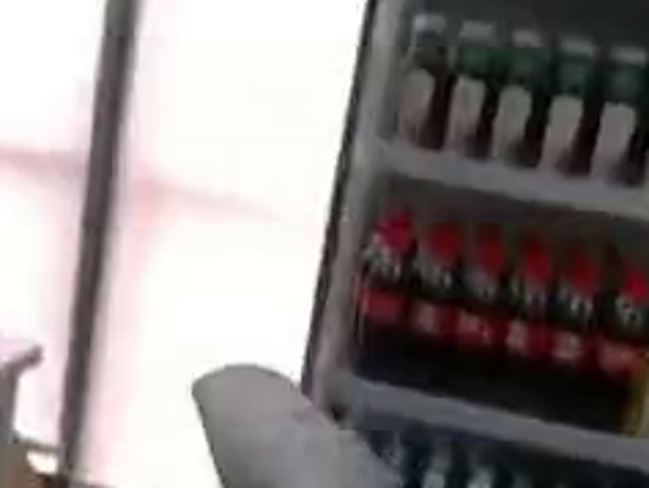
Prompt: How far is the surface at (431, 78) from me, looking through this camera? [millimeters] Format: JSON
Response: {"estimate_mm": 1390}

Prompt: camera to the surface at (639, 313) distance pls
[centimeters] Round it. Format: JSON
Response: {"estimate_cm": 136}

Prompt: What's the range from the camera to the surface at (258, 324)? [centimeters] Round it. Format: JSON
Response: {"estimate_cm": 208}

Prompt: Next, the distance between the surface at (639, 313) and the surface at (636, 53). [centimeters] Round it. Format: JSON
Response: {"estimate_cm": 38}

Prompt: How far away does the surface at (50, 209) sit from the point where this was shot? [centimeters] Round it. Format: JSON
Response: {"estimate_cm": 215}

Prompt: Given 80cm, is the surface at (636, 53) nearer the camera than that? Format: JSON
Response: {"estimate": false}

